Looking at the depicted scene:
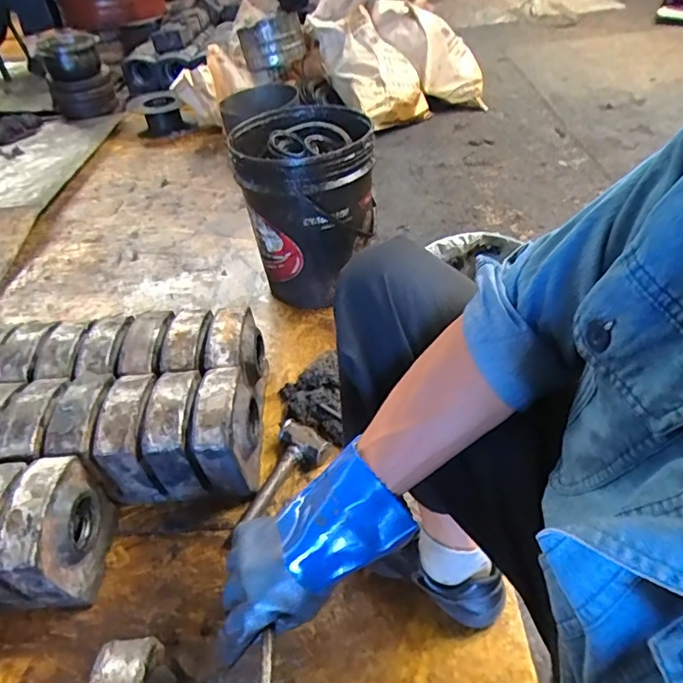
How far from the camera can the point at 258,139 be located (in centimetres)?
127.4

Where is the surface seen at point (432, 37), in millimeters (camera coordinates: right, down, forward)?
(398, -1335, 2248)

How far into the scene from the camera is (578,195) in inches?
63.19

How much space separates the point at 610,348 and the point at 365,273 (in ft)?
0.87

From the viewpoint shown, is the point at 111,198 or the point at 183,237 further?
the point at 111,198

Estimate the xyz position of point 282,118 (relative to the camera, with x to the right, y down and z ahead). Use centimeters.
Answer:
(-14.8, -55.5, 127.2)

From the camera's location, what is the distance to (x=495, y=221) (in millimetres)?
1541

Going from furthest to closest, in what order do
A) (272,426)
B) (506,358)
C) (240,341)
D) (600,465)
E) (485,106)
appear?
(485,106), (272,426), (240,341), (506,358), (600,465)

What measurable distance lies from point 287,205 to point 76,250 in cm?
89.4

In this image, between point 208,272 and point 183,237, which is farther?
point 183,237

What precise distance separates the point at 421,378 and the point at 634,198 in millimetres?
212

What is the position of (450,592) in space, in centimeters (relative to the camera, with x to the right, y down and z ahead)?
(14.6, 33.6, 68.4)

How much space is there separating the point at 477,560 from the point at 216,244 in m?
1.21

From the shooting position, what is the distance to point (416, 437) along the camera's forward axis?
1.465 feet

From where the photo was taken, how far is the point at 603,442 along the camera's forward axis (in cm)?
31.7

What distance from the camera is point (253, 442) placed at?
2.771ft

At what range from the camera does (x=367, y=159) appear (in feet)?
3.58

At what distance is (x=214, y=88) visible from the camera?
2505 millimetres

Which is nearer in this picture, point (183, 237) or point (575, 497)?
point (575, 497)

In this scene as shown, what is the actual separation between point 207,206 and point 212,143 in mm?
779

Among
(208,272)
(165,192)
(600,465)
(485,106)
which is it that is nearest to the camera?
(600,465)

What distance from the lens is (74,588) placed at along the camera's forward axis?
0.74m

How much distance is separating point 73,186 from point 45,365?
5.021 feet
